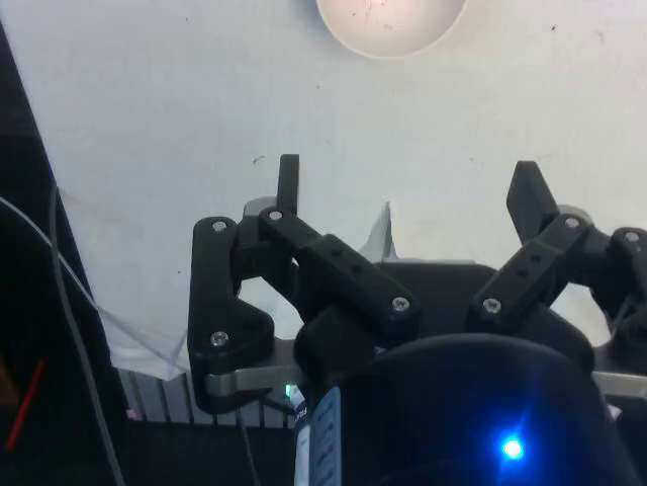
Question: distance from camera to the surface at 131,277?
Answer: I'd say 31.8in.

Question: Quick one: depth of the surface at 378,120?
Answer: About 24.4in from the camera.

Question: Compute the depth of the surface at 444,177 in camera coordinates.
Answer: About 26.2in.

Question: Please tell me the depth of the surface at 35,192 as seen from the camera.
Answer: 28.1in from the camera.

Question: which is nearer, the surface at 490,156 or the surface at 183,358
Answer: It's the surface at 490,156.

